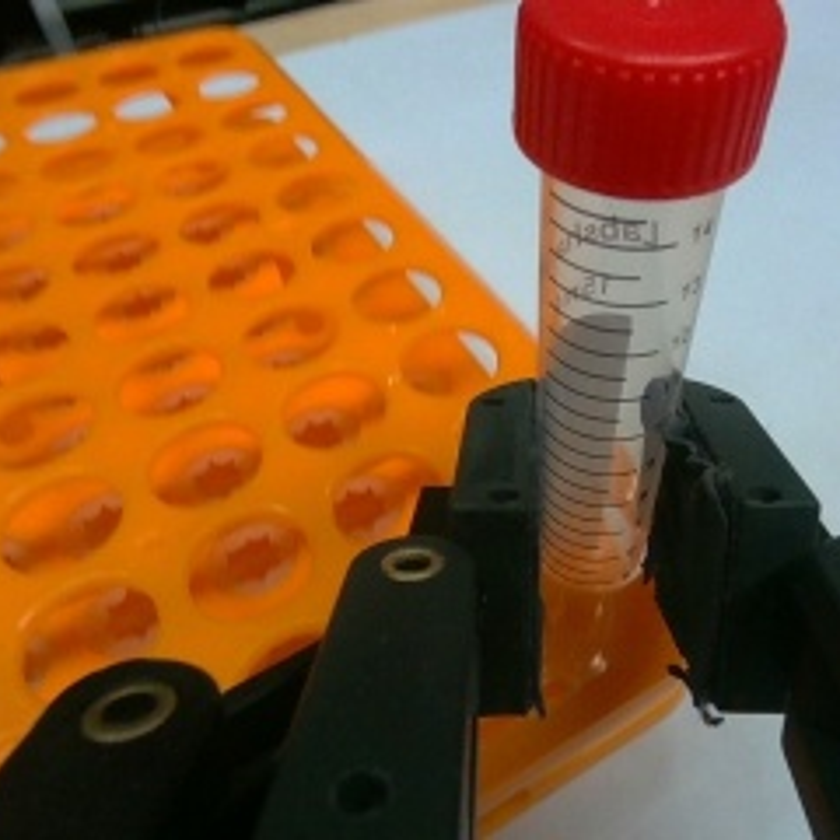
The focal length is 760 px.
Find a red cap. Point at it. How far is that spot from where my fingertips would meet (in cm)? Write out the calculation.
Where the fingertips would meet: pixel (593, 471), depth ~ 11.4 cm
Red cap: pixel (645, 82), depth ~ 4.7 cm
Forward = object depth - fingertip depth = 4.7 - 11.4 = -6.7 cm
Right of the fingertips ~ -0.2 cm
Down from the fingertips ~ -2.8 cm
Total distance = sqrt(forward**2 + right**2 + down**2) = sqrt((-6.7)**2 + (-0.2)**2 + (-2.8)**2) = 7.3 cm
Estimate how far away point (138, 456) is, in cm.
12.6
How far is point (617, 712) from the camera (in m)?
0.090
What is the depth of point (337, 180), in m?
0.184
